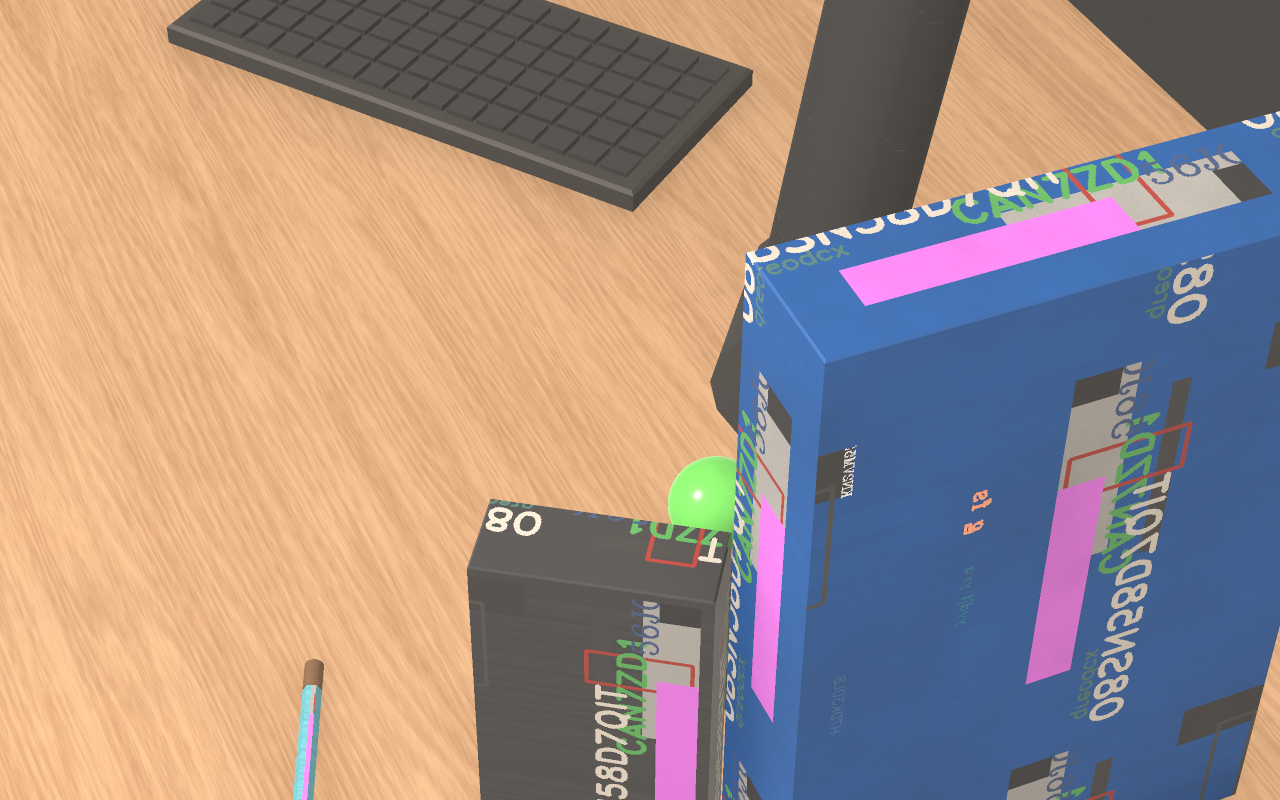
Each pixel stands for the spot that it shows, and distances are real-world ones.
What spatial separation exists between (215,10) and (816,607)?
70.5 centimetres

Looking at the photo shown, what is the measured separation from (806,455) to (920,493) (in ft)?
0.152

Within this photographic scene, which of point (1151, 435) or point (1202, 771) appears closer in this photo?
point (1151, 435)

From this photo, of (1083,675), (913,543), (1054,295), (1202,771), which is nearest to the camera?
(1054,295)

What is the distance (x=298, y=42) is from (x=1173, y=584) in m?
0.663

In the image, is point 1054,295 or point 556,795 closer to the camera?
point 1054,295

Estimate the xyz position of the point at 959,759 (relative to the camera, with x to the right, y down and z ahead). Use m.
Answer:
(0.117, 0.132, 0.917)

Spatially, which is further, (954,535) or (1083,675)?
(1083,675)

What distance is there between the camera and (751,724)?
913mm

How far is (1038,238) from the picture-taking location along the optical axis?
79.4cm

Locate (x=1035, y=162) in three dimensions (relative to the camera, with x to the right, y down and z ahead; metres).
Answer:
(0.210, -0.126, 1.327)

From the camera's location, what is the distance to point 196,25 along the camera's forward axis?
4.568 ft

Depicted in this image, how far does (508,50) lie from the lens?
1.376m

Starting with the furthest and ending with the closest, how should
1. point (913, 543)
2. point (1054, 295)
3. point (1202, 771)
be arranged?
point (1202, 771) → point (913, 543) → point (1054, 295)

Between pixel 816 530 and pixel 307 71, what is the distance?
2.125 ft

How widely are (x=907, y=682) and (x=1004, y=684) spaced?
0.148 feet

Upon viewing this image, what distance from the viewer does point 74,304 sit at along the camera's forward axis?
1.237 meters

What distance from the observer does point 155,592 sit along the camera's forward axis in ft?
3.591

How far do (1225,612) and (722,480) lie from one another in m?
0.247

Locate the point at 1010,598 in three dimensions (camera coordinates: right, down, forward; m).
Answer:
(0.128, 0.069, 0.866)

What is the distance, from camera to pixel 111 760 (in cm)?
102.5

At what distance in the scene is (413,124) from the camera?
133.7 cm

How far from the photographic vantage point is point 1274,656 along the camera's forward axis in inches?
42.15
